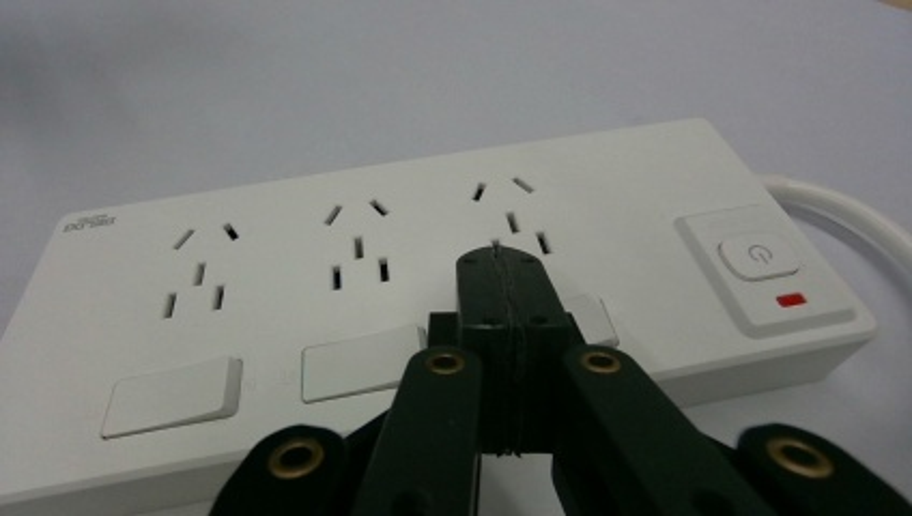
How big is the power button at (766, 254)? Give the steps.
Actual size ≈ 1.8 cm
Edges: (725, 262), (793, 249)
Apparent size = √((793 - 725)² + (262 - 249)²) = 69 px
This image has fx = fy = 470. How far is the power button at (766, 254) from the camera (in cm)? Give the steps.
Depth = focal length × actual size / apparent size = 470 × 1.8 / 69 = 12.3 cm
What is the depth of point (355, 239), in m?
0.131
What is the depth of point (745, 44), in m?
0.228
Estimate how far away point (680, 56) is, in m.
0.224
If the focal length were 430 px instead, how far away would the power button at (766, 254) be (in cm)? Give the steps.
Depth = focal length × actual size / apparent size = 430 × 1.8 / 69 = 11.2 cm
